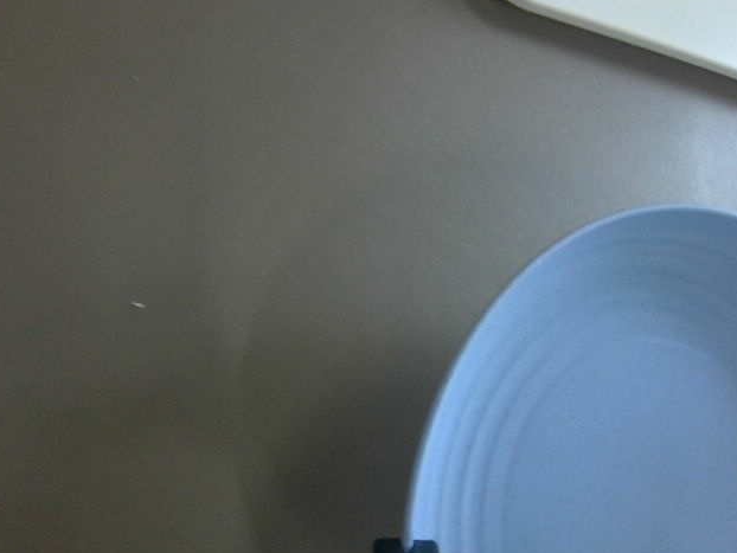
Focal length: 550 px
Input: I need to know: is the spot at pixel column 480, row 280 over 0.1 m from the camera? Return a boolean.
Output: true
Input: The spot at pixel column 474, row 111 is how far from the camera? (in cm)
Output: 24.7 cm
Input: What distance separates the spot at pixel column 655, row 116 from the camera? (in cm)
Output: 28.6 cm
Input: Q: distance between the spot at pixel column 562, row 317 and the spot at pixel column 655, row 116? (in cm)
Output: 15.4 cm
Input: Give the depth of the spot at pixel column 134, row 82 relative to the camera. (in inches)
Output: 7.8 in
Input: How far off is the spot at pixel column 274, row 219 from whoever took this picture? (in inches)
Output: 8.2 in
